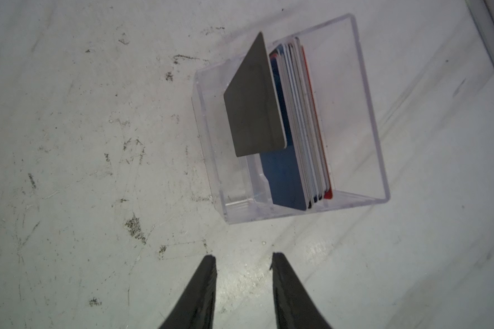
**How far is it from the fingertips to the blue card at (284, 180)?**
Roughly 51mm

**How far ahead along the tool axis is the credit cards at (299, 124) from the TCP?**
Roughly 39mm

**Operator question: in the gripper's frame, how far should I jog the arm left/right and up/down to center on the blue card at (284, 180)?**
26mm to the right; 24mm up

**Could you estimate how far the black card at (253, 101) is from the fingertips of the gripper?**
Roughly 83mm

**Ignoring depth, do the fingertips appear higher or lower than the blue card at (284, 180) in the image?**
Lower

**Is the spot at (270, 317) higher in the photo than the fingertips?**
No

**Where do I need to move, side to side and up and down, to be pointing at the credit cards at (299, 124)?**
31mm to the right; 56mm up

